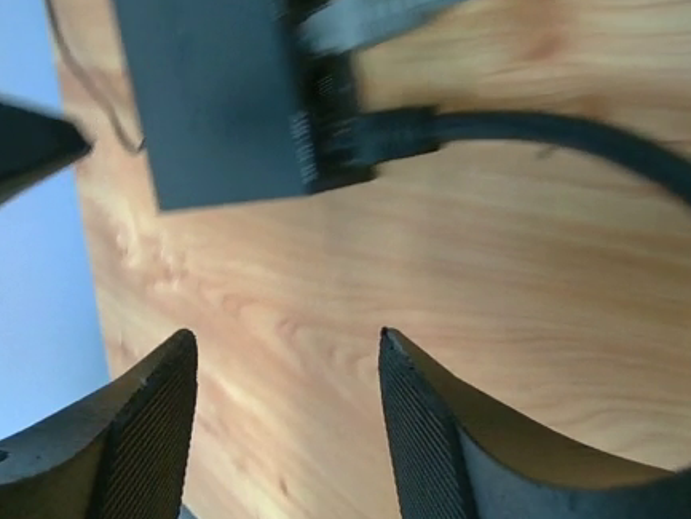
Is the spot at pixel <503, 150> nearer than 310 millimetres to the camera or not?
yes
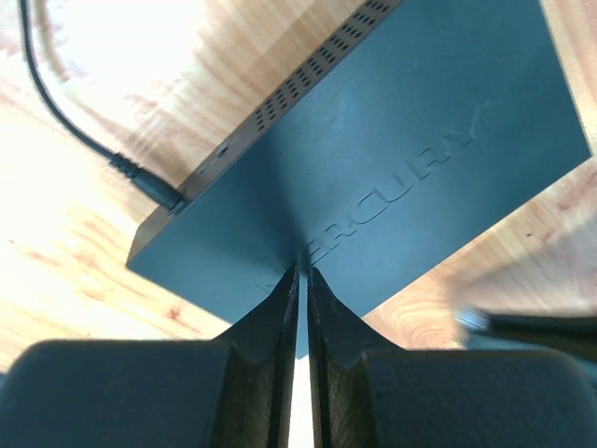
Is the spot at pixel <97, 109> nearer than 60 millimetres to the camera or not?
no
